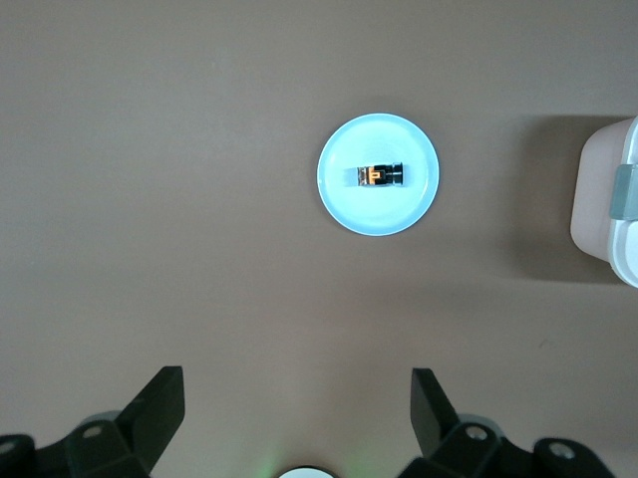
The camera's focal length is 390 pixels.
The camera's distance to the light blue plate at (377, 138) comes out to 593 mm.
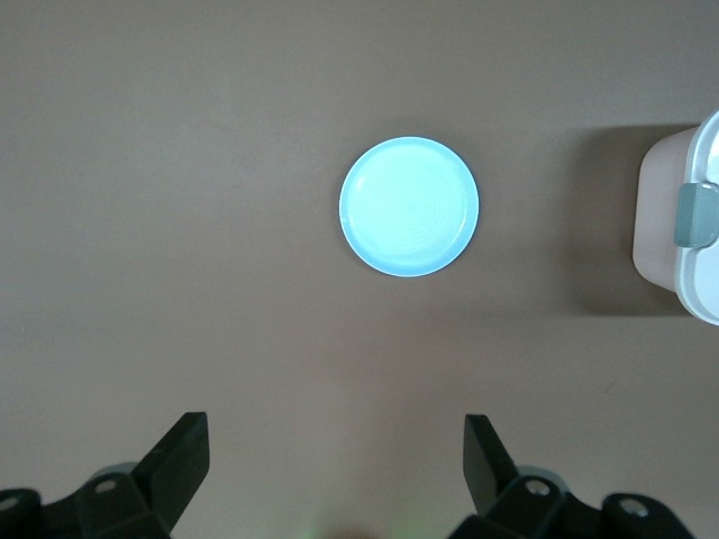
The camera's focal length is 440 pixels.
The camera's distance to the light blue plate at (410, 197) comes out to 590 mm.
